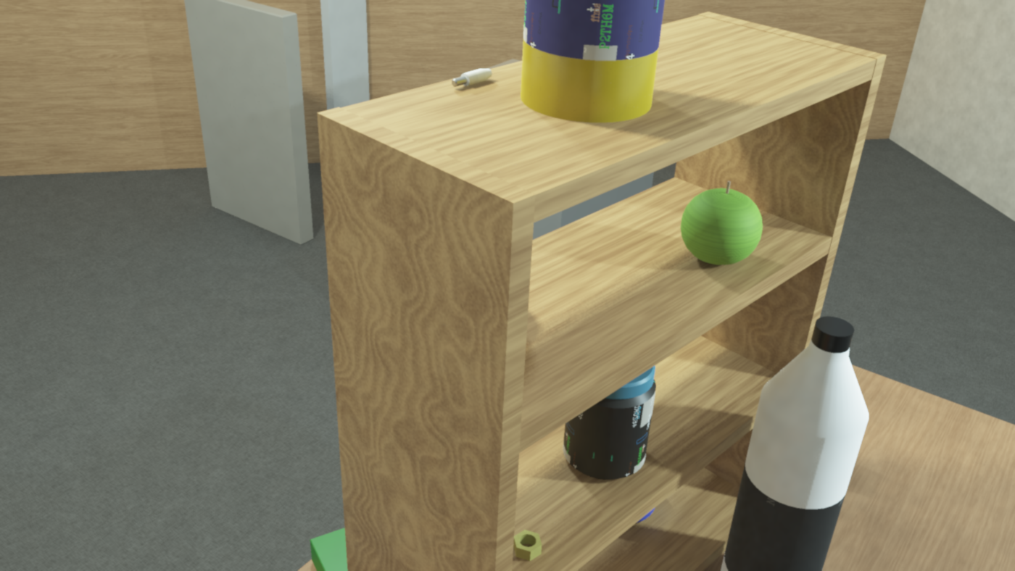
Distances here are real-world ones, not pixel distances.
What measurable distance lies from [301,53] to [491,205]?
328.8cm

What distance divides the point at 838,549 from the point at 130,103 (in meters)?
3.280

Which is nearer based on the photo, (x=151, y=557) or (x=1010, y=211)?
(x=151, y=557)

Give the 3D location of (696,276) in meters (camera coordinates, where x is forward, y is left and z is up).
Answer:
(0.740, -0.153, 0.007)

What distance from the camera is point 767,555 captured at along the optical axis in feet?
2.658

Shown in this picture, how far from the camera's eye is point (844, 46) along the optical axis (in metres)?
0.757

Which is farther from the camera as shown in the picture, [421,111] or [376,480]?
[376,480]

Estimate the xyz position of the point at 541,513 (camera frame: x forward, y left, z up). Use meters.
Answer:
(0.726, -0.027, -0.181)

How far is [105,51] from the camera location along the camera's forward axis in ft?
11.156

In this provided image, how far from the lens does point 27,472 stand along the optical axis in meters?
2.146

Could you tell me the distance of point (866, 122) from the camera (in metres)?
0.765

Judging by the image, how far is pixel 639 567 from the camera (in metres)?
0.891

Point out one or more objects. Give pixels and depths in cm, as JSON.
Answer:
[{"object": "plug", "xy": [472, 77], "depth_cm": 62.6}]

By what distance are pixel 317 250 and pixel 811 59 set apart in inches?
101.50

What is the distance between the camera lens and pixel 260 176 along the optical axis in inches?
123.86

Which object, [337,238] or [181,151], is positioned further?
[181,151]

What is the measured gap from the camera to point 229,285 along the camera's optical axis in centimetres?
291.8

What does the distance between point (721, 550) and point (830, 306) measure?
2.201 m
